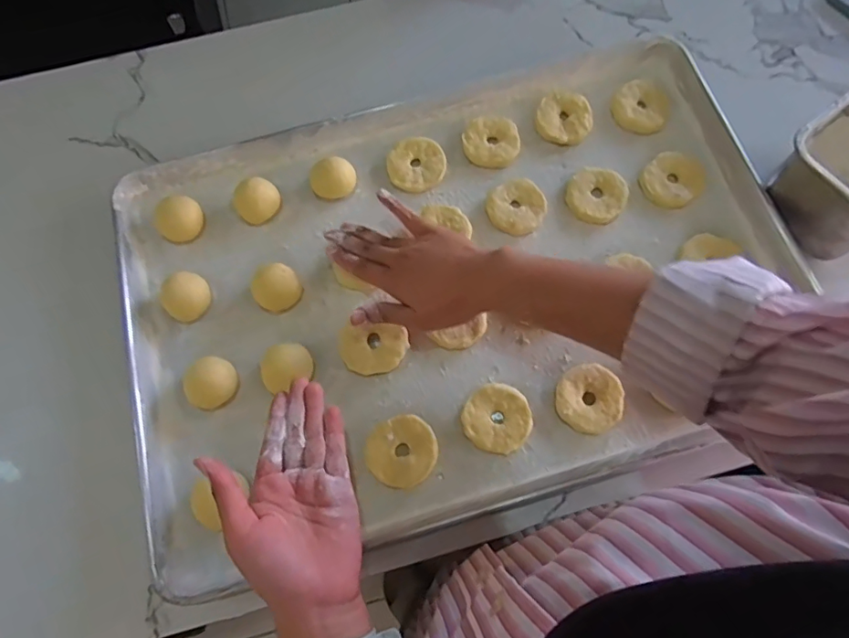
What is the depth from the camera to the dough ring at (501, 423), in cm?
45.2
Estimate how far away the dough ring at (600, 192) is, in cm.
51.8
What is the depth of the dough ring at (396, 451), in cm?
44.5
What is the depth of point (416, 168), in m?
0.53
